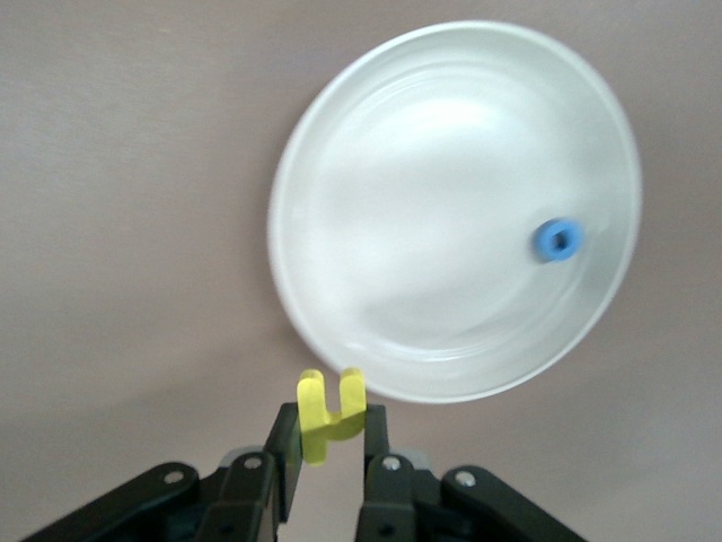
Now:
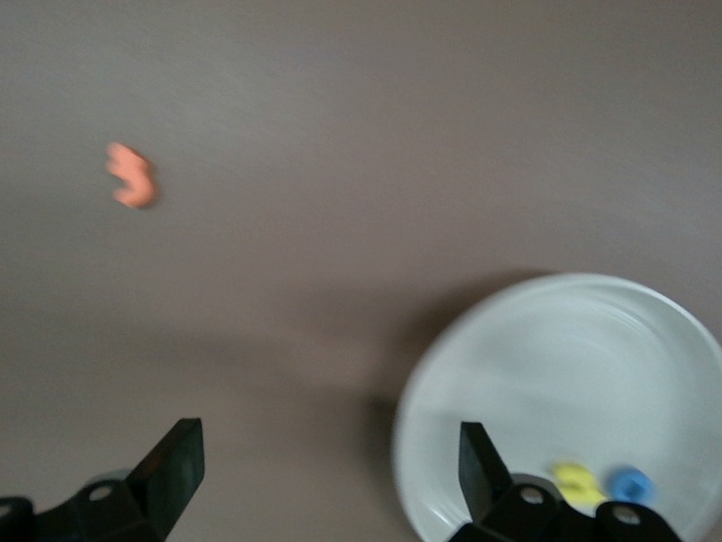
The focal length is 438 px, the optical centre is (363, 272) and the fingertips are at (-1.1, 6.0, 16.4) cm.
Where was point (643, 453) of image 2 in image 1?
[552, 199]
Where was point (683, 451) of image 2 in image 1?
[587, 175]
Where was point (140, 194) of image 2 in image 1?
out of view
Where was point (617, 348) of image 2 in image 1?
[475, 111]
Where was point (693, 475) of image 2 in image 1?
[609, 191]
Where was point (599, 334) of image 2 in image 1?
[449, 107]
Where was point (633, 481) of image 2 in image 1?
[555, 234]
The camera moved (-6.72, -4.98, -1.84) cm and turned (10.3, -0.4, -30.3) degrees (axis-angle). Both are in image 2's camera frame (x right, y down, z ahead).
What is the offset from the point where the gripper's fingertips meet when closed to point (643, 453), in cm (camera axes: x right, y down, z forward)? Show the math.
In image 1: (552, 199)
Lens distortion: small
With the camera's turn undone = (552, 199) rotated by (-10.3, 0.4, 30.3) degrees = (547, 381)
Shift in x = 547 - 643 = -96 px
Pixels from centre = 547 - 363 = 184 px
Depth = (focal length × move right - pixels from centre × move ahead) / shift = (438 × (-6.72) - 184 × (-1.84)) / (-96) = (-2943.36 - (-338.56)) / (-96) = -2604.8 / (-96) = 27.1 cm
Right of the camera ≈ 17.5 cm
Down from the camera ≈ 11.3 cm
Offset = (right, down, depth) - fingertips = (17.5, 11.3, 27.1) - (-1.1, 6.0, 16.4) = (18.6, 5.3, 10.7) cm
If I closed now, would that point be between the fingertips? no
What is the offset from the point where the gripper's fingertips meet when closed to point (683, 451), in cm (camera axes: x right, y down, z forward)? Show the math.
In image 1: (587, 175)
Lens distortion: small
With the camera's turn undone = (587, 175) rotated by (-10.3, 0.4, 30.3) degrees = (589, 378)
Shift in x = 589 - 683 = -94 px
Pixels from centre = 589 - 363 = 226 px
Depth = (focal length × move right - pixels from centre × move ahead) / shift = (438 × (-6.72) - 226 × (-1.84)) / (-94) = (-2943.36 - (-415.84)) / (-94) = -2527.52 / (-94) = 26.9 cm
Right of the camera ≈ 19.9 cm
Down from the camera ≈ 11.0 cm
Offset = (right, down, depth) - fingertips = (19.9, 11.0, 26.9) - (-1.1, 6.0, 16.4) = (21.0, 5.0, 10.5) cm
If I closed now, would that point be between the fingertips? no
